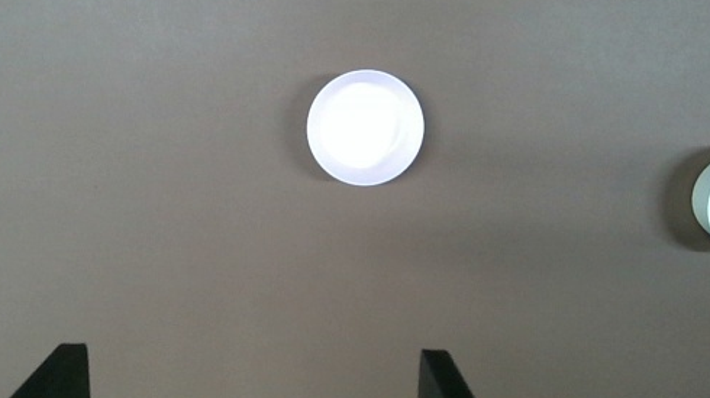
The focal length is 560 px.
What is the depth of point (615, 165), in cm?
61.1
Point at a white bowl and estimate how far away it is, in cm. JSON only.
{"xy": [364, 116], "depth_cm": 61.7}
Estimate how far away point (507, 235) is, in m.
0.631
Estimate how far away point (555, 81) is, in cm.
60.1
